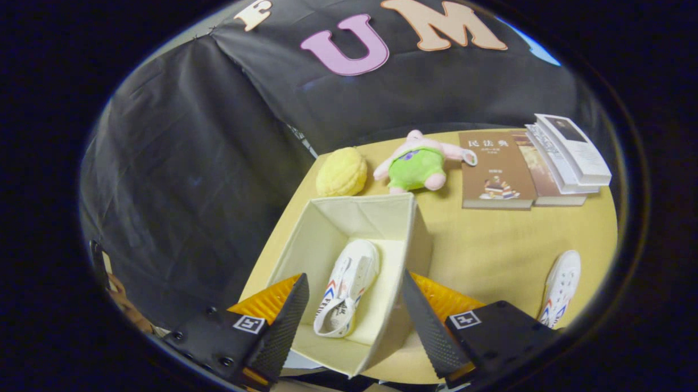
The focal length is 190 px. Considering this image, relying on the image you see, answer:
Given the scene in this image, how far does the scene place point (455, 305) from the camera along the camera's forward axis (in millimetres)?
77

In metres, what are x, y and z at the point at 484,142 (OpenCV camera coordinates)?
(0.370, -0.176, 0.396)

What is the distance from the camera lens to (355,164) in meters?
0.518

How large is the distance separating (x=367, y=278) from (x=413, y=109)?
0.677m

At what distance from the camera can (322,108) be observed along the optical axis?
731mm

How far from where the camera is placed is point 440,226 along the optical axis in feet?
1.151

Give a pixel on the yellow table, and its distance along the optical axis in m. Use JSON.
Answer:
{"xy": [488, 250], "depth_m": 0.260}

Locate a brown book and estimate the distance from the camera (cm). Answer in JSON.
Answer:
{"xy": [496, 170], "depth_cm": 32.2}

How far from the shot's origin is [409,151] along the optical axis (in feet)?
1.287

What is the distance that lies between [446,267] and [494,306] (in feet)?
0.878

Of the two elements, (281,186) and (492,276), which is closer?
(492,276)

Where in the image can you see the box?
[406,221]

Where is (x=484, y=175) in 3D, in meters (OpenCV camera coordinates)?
(0.298, -0.058, 0.333)

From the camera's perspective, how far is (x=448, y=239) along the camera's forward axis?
1.057ft

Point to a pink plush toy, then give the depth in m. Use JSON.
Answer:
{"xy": [418, 163], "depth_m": 0.371}

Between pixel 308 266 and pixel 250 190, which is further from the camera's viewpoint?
pixel 250 190

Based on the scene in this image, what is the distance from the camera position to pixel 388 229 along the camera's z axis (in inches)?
12.99

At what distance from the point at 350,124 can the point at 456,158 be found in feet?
1.717

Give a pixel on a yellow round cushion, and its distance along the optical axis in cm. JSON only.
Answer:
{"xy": [341, 171], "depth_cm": 51.4}

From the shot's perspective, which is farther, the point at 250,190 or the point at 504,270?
the point at 250,190

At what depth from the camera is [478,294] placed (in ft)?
0.724

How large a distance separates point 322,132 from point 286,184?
1.100 feet
